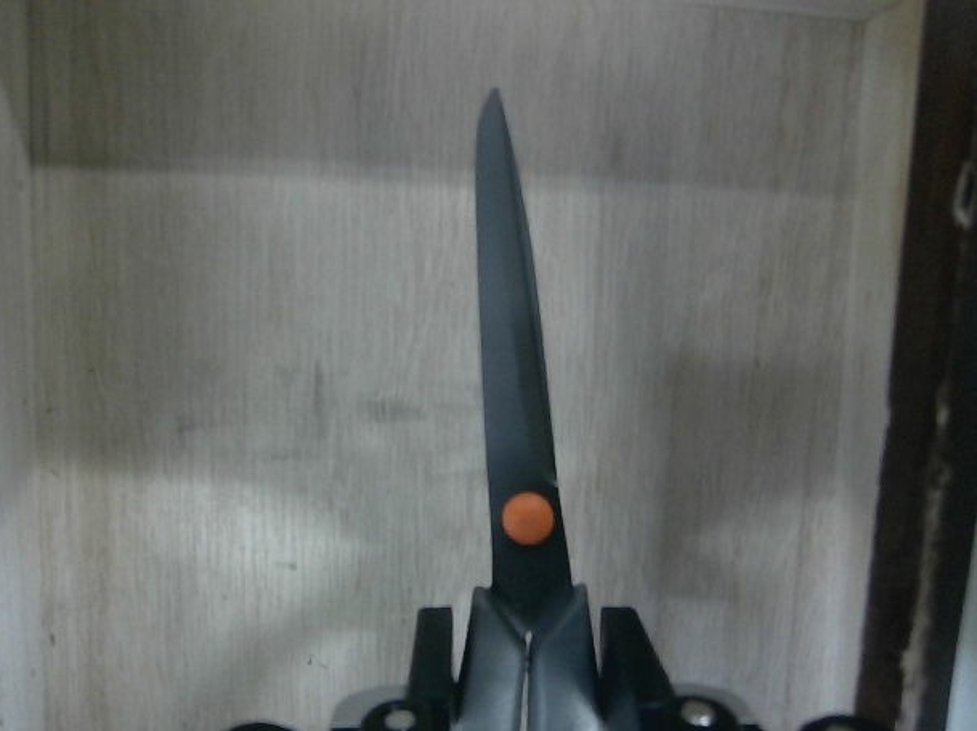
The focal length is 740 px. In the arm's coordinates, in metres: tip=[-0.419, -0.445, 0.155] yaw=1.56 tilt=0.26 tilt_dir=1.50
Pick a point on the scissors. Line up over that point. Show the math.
Scissors: pixel (533, 698)
Going straight down, the gripper lands at: (525, 653)
Gap right in the image ≈ -0.005 m
Gap up in the image ≈ 0.000 m
Image right, in the arm's axes = (cos(yaw), sin(yaw)) = (cos(1.56), sin(1.56)) = (0.011, 1.000)
Image up, in the arm's axes = (-sin(yaw), cos(yaw)) = (-1.000, 0.011)
Move = gap right × image right + gap up × image up = -0.005 × (0.011, 1.000) + 0.000 × (-1.000, 0.011) = (0.000, -0.005) m
Goal = tip + move = (-0.419, -0.445) + (0.000, -0.005) = (-0.419, -0.450) m
Distance to move = √(0.000² + (-0.005)²) = 0.005 m
Lined up before the move (within 0.02 m)? 0.005 < 0.02, so yes
